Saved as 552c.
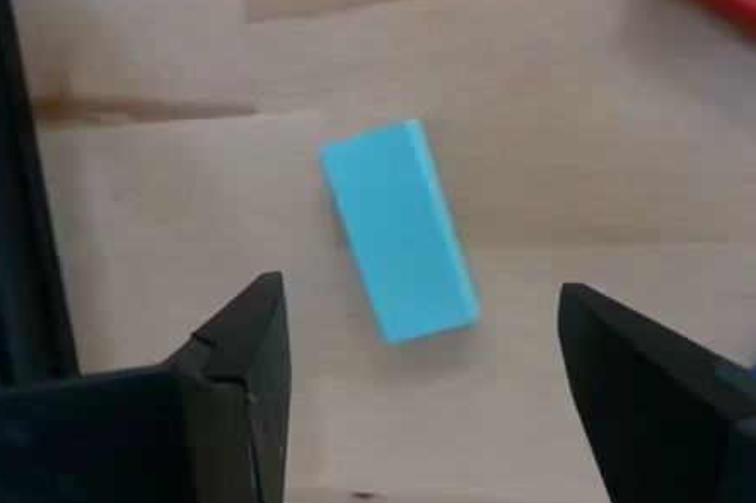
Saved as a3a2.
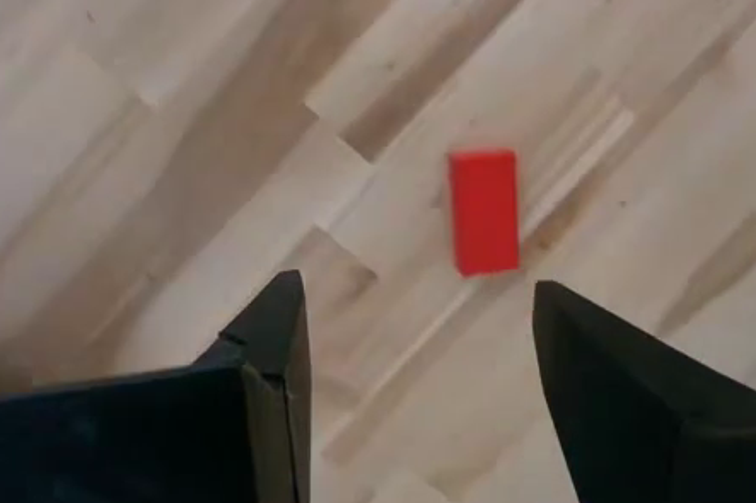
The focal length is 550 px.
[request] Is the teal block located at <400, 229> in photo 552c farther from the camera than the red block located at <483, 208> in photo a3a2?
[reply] nope
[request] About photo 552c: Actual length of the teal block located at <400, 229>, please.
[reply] 0.06 m
